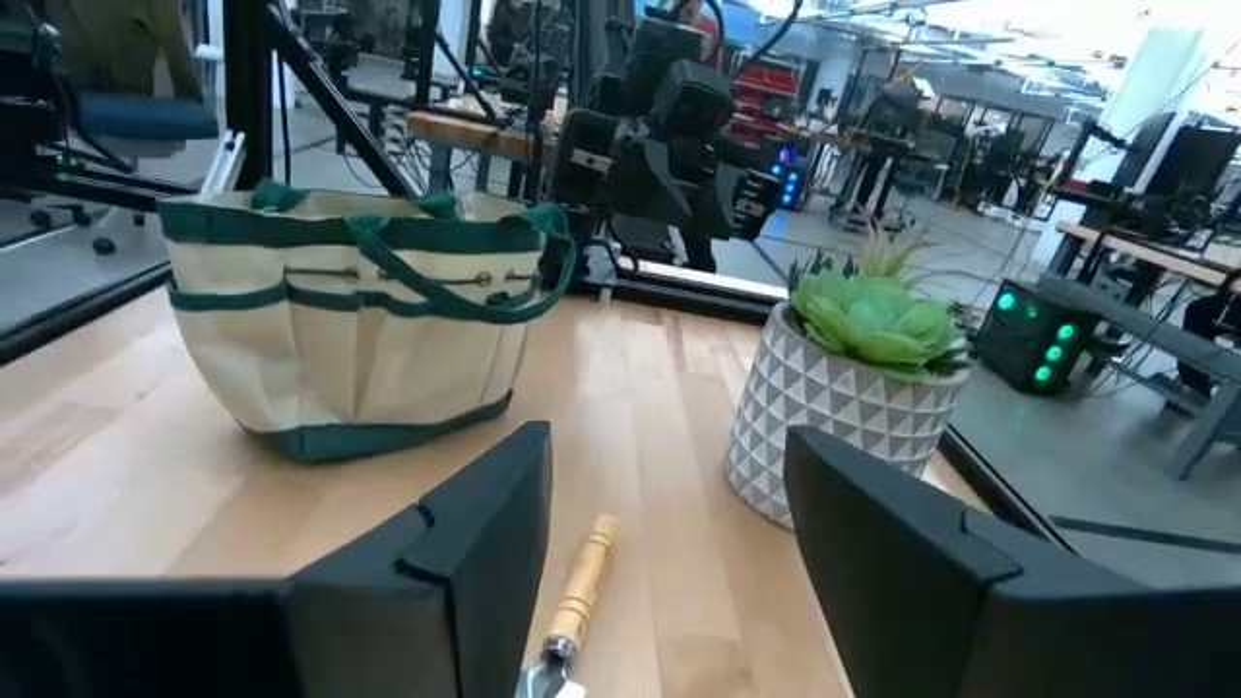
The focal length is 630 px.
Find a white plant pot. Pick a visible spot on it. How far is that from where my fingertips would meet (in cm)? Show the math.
Where the fingertips would meet: pixel (679, 456), depth ~ 10.9 cm
White plant pot: pixel (811, 388), depth ~ 38.4 cm
Forward = object depth - fingertip depth = 38.4 - 10.9 = 27.5 cm
Right of the fingertips ~ 10.7 cm
Down from the fingertips ~ 0.6 cm
Straight-line distance = sqrt(forward**2 + right**2 + down**2) = sqrt(27.5**2 + 10.7**2 + 0.6**2) = 29.5 cm
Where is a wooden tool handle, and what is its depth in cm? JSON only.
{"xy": [574, 607], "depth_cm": 30.4}
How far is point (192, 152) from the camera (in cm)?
267.2
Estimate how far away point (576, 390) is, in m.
0.532
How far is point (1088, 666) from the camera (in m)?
0.047
